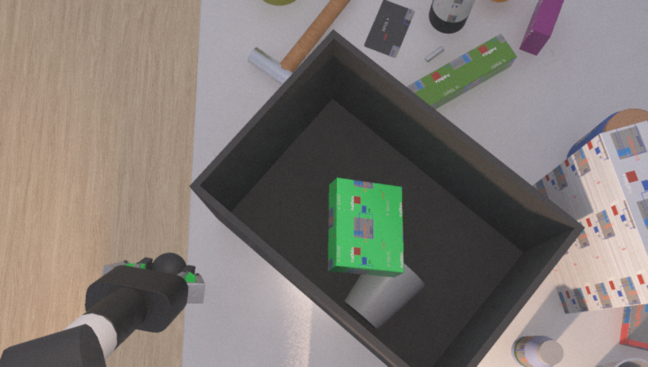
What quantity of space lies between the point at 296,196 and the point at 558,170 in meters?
0.371

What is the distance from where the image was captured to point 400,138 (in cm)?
99.7

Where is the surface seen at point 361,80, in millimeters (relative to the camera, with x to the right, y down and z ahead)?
(48, -134, 916)

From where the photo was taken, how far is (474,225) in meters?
1.028

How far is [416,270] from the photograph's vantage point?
39.93 inches

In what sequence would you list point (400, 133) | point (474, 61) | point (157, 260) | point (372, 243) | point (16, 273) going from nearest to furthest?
point (157, 260) < point (372, 243) < point (400, 133) < point (474, 61) < point (16, 273)

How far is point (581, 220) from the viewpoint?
856mm

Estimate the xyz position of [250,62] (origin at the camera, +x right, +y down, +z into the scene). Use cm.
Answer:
(-11.3, -18.5, 107.4)

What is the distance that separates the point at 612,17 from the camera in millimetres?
1105

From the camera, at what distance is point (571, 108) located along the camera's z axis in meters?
1.071

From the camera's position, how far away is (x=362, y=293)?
3.078 feet

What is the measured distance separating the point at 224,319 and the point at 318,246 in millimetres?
169

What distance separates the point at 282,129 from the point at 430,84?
0.240m

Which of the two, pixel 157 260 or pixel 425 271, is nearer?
pixel 157 260

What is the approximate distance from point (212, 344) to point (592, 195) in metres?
0.546

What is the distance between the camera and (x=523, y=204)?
33.99 inches

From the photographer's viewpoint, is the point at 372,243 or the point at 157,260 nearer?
the point at 157,260

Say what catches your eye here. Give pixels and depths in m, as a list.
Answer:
- cup (382, 296): 0.931 m
- box (608, 218): 0.782 m
